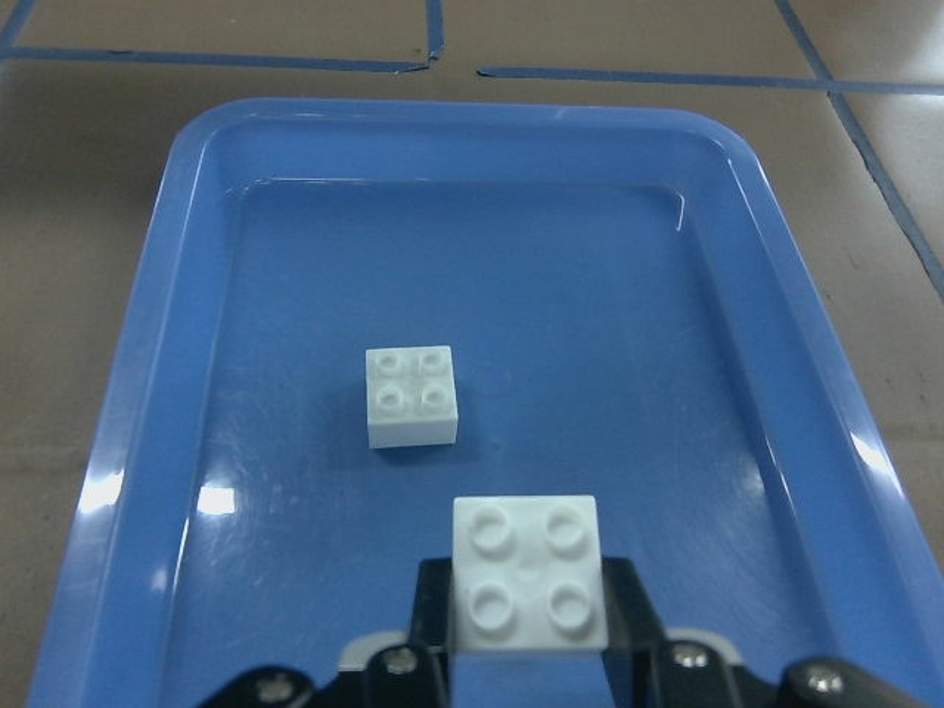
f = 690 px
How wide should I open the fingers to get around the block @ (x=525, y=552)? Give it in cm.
3.1 cm.
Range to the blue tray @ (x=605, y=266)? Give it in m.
0.317 m.
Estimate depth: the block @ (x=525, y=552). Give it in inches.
5.8 in.
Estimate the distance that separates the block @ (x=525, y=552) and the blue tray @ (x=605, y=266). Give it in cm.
19.5 cm.
